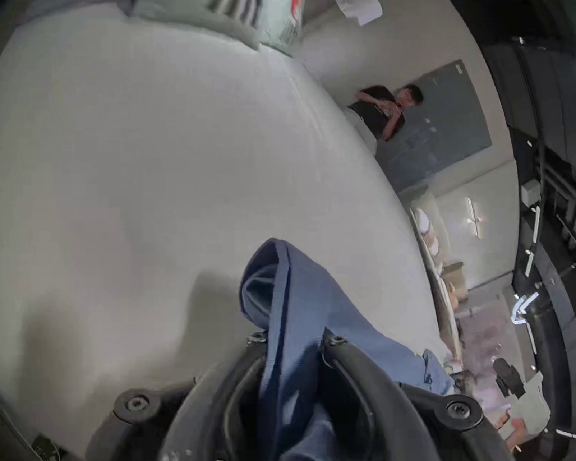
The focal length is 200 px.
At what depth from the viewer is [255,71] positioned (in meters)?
0.343

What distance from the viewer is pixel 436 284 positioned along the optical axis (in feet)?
5.925

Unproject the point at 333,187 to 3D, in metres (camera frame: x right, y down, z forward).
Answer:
(0.082, -0.079, 0.360)

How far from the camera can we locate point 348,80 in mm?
2118

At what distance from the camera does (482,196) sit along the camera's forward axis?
253.3cm

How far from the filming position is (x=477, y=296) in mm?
4108

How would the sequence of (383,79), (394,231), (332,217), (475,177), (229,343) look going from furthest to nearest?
(475,177), (383,79), (394,231), (332,217), (229,343)

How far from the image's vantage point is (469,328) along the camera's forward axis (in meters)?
4.347

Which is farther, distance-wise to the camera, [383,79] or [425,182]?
[425,182]

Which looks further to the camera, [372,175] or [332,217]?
[372,175]

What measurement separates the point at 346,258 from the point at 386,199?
70.1 centimetres

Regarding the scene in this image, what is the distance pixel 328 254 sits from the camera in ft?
0.821

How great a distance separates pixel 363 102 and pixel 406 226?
1197 millimetres

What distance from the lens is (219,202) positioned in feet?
0.520

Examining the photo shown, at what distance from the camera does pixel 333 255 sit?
0.851 feet

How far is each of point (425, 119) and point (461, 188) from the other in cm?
141.1

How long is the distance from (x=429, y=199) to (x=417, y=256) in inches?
95.34

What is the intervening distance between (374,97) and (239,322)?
1997mm

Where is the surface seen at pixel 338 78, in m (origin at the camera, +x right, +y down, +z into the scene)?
(0.607, -1.987, 2.124)

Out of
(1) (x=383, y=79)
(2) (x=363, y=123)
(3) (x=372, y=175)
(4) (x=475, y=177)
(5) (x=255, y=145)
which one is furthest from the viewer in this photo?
(4) (x=475, y=177)

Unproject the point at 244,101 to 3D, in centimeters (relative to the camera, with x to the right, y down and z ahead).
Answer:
(-6.5, -18.4, 25.3)

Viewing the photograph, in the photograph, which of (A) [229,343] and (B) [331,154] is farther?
(B) [331,154]

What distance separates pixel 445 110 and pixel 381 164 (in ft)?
4.413
